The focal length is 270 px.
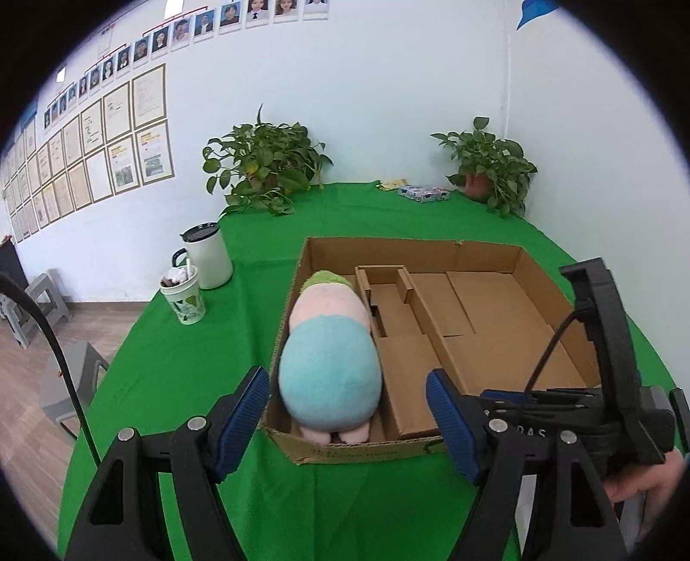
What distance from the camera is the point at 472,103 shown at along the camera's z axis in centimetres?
86.0

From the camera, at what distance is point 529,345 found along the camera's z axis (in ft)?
1.11

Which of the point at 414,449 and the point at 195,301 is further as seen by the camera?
the point at 195,301

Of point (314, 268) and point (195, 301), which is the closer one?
point (195, 301)

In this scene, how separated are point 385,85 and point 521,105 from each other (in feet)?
2.00

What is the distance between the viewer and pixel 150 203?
3.541 ft

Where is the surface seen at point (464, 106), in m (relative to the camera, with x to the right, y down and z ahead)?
(0.529, -0.869, 0.872)

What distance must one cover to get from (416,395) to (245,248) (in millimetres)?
522

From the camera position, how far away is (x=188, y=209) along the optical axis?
1128 millimetres

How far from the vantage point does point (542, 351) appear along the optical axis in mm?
326

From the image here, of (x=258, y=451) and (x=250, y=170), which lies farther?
(x=250, y=170)

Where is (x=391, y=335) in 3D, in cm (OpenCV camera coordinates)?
(5.3, 4.4, 31.7)

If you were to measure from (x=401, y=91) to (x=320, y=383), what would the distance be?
1182 mm

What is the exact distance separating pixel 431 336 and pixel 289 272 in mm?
310

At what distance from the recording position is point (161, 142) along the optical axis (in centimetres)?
89.7

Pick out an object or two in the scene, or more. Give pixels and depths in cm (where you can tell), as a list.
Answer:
- small patterned packet [425,193]: 90.8 cm
- black lid [200,231]: 42.2 cm
- patterned paper cup [183,298]: 35.0 cm
- bench [74,374]
- plush toy [330,358]: 20.0 cm

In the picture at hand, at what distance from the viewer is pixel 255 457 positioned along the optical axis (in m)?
0.22

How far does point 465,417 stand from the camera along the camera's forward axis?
7.9 centimetres
